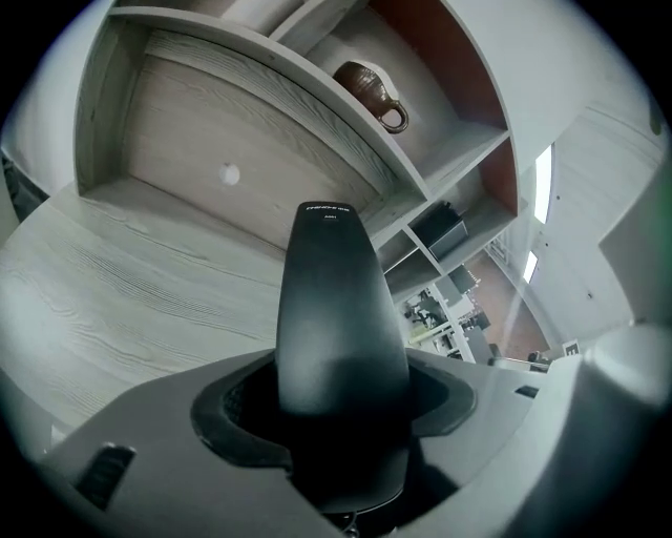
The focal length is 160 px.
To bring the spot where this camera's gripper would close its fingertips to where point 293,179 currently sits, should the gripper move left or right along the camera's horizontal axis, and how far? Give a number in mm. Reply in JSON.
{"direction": "left", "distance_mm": 99}

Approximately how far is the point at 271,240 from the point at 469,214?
0.584 meters

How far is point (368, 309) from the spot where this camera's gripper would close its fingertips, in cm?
4.5

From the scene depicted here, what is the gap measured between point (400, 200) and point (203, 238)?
0.407 m

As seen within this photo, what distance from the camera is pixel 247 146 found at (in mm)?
238

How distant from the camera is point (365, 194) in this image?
0.348m

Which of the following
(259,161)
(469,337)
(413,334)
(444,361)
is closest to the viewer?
(444,361)

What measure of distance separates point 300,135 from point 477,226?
0.501 metres

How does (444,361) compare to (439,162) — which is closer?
(444,361)

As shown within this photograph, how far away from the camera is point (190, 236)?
0.249 m

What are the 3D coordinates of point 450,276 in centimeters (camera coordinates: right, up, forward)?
(173.0, -10.1, 208.7)

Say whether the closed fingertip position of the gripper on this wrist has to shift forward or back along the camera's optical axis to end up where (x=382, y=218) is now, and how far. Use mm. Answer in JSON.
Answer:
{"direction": "forward", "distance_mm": 193}

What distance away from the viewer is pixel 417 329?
2.373 m

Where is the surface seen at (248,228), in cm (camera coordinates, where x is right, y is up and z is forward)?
(-22.4, 10.6, 36.8)

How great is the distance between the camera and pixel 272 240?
40.5 centimetres

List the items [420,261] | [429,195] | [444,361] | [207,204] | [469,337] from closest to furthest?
[444,361], [429,195], [207,204], [420,261], [469,337]

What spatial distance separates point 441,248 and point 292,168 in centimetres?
41.8

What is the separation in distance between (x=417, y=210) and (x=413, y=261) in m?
0.281

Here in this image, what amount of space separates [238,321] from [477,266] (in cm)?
501.2

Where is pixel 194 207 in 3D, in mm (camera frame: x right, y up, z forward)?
(-331, 147, 285)

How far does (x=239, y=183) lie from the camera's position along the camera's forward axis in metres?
0.287

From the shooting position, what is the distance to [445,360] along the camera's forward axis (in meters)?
0.071

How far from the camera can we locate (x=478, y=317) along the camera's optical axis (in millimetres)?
1851

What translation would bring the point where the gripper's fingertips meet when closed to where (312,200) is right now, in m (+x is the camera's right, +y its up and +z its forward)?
(-0.063, 0.215, 0.236)

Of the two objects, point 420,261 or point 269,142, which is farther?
point 420,261

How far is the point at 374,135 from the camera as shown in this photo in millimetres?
175

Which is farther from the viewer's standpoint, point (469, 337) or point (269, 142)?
point (469, 337)
